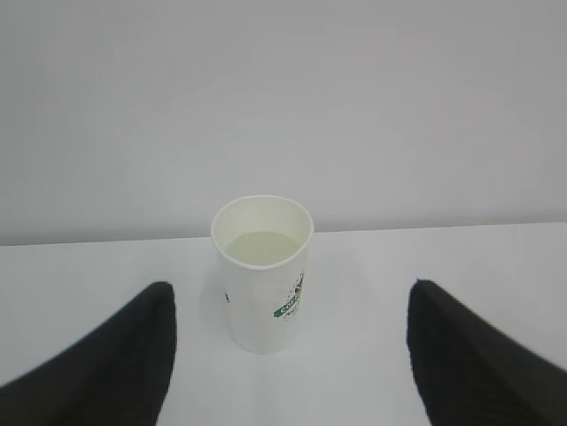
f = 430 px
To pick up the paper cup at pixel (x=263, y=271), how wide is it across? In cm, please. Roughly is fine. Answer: Around 7 cm, I'd say.
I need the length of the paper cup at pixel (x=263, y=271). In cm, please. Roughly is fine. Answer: close to 13 cm
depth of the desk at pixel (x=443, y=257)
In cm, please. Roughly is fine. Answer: Roughly 49 cm from the viewpoint.
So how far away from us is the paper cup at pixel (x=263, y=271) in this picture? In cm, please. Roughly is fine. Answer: 30 cm or so.
